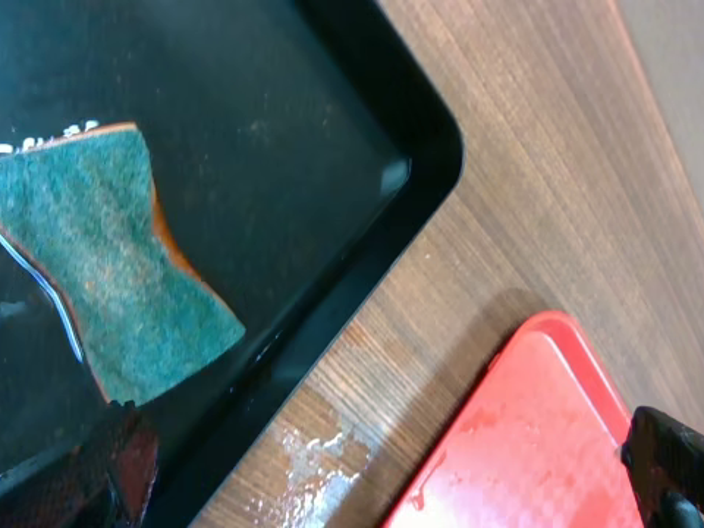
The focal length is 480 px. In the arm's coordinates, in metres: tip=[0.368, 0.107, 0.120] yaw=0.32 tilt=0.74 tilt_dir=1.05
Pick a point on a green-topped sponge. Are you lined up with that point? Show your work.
Green-topped sponge: at (60, 197)
Spot straight below the gripper: (234, 355)
Error right in the picture ≈ -0.056 m
Error up in the picture ≈ 0.054 m
Picture right, in the arm's axes = (cos(yaw), sin(yaw)) = (cos(0.32), sin(0.32)) = (0.949, 0.315)
Picture up, in the arm's axes = (-sin(yaw), cos(yaw)) = (-0.315, 0.949)
Move = error right × picture right + error up × picture up = -0.056 × (0.949, 0.315) + 0.054 × (-0.315, 0.949) = (-0.070, 0.034) m
New position = tip + move = (0.368, 0.107) + (-0.070, 0.034) = (0.298, 0.141) m
Distance to move = √((-0.070)² + 0.034²) = 0.078 m
Lined up (within 0.02 m)? 0.078 ≥ 0.02, so no
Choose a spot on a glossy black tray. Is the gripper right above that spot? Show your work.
Glossy black tray: at (273, 90)
Spot straight below the gripper: (234, 355)
Error right in the picture ≈ 0.024 m
Error up in the picture ≈ 0.113 m
Picture right, in the arm's axes = (cos(yaw), sin(yaw)) = (cos(0.32), sin(0.32)) = (0.949, 0.315)
Picture up, in the arm's axes = (-sin(yaw), cos(yaw)) = (-0.315, 0.949)
Move = error right × picture right + error up × picture up = 0.024 × (0.949, 0.315) + 0.113 × (-0.315, 0.949) = (-0.013, 0.115) m
New position = tip + move = (0.368, 0.107) + (-0.013, 0.115) = (0.355, 0.222) m
Distance to move = √((-0.013)² + 0.115²) = 0.116 m
Lined up (within 0.02 m)? 0.116 ≥ 0.02, so no
